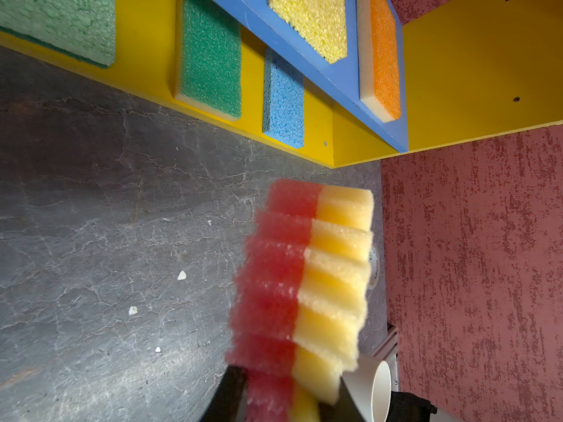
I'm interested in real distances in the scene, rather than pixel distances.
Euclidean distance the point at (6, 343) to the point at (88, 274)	5 cm.
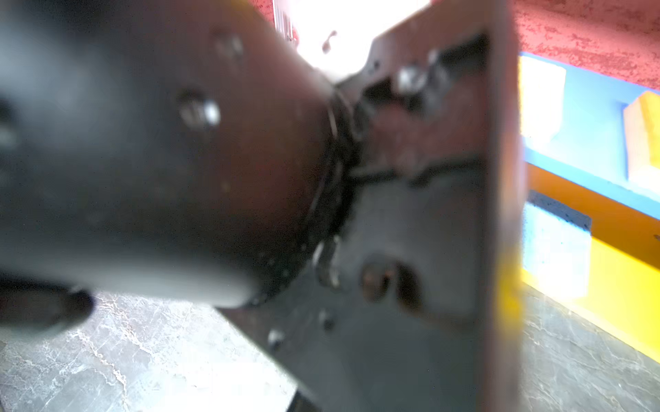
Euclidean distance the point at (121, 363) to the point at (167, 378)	5 cm.
